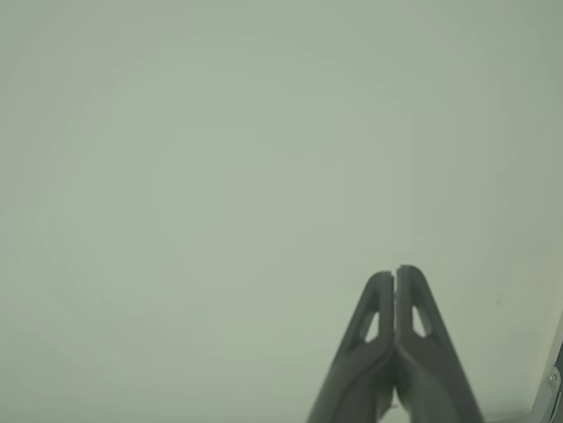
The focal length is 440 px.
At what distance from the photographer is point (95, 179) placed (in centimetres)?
77.4

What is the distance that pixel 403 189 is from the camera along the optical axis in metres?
0.733

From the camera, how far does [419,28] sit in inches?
24.38

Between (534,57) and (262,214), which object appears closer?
(534,57)

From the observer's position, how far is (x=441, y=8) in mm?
604

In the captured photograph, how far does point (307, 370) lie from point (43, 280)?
1.666 ft

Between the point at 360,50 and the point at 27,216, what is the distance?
23.09 inches

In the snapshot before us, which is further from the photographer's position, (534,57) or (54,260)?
(54,260)

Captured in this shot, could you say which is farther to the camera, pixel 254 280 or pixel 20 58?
pixel 254 280

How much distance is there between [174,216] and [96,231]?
13.0 centimetres

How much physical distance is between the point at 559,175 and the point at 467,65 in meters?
0.262

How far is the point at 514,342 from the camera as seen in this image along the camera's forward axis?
0.870 m

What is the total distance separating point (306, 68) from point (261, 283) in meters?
0.392

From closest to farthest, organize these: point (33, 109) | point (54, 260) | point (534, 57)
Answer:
1. point (534, 57)
2. point (33, 109)
3. point (54, 260)

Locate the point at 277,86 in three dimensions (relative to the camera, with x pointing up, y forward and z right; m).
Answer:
(0.182, 0.679, -0.003)

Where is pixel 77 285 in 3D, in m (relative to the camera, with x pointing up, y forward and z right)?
(-0.132, 0.874, -0.351)

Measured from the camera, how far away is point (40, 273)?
867 mm

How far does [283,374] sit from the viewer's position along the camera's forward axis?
3.121ft

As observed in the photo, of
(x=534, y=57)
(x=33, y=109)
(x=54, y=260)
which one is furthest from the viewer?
(x=54, y=260)

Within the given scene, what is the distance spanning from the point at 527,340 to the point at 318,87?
2.260ft

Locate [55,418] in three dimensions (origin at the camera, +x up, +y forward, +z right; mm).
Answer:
(-443, 1046, -476)

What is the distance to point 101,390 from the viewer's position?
997 millimetres

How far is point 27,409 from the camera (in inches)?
40.89
